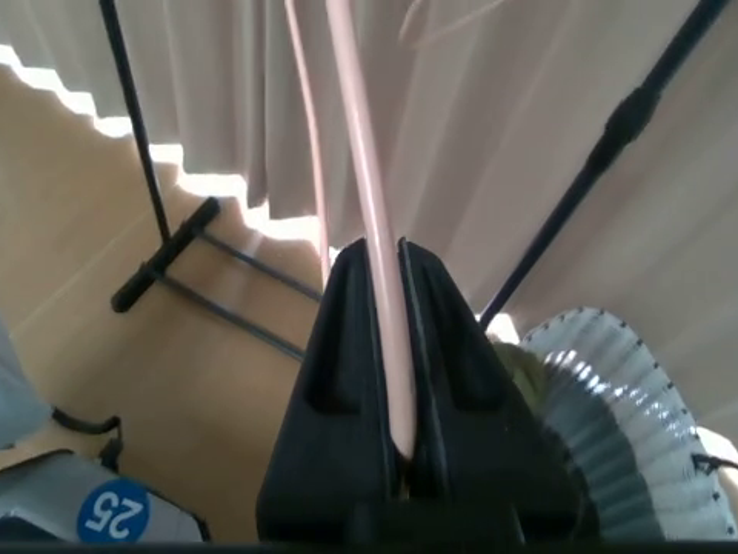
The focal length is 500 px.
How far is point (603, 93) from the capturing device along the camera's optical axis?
72.0cm

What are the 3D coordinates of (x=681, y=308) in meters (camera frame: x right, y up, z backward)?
(0.613, -0.062, -0.990)

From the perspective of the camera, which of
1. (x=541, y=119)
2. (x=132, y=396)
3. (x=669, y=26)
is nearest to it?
(x=669, y=26)

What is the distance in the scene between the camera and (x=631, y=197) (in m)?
0.849

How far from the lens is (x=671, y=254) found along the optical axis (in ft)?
2.982

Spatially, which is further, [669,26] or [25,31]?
[25,31]

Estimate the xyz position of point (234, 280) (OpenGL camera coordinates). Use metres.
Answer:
(-0.319, -0.010, -1.167)

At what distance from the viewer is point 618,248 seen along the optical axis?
93.9 centimetres

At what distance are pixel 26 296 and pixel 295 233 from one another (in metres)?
0.625

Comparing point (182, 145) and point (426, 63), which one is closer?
point (426, 63)

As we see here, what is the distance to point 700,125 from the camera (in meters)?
0.718

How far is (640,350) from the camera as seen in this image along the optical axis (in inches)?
29.40

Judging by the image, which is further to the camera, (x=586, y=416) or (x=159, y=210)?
(x=159, y=210)

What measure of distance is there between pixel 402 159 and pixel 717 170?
0.510 m

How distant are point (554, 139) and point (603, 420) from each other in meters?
0.472

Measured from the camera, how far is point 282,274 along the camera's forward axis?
3.884 feet

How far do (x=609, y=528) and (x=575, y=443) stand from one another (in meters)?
0.145

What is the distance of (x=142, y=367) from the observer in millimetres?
1033

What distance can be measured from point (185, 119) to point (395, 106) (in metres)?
0.539

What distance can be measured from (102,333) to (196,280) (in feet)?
0.754

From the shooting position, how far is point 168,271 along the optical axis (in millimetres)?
1157

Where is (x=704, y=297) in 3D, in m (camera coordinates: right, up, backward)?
(0.633, -0.039, -0.953)

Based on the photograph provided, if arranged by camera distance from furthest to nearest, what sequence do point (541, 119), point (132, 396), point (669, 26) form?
point (132, 396) → point (541, 119) → point (669, 26)
